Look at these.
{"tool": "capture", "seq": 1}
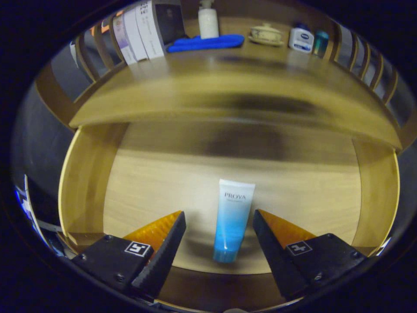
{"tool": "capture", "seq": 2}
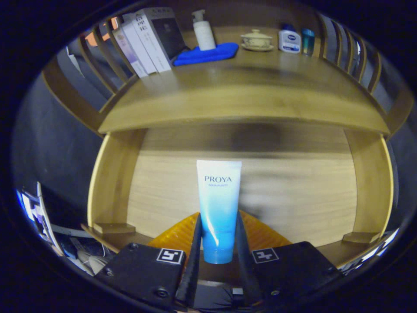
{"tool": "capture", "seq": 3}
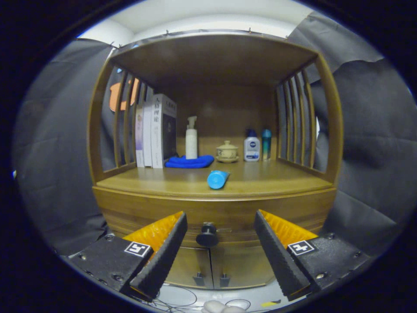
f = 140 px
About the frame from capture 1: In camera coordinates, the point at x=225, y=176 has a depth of 0.195m.
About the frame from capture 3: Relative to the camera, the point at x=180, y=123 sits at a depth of 0.656m.
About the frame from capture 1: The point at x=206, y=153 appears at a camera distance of 0.215m.
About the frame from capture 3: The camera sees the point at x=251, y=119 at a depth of 0.632m.
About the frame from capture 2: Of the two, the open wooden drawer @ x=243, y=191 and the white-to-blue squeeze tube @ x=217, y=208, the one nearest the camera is the white-to-blue squeeze tube.
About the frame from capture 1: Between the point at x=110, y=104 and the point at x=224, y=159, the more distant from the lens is the point at x=224, y=159.
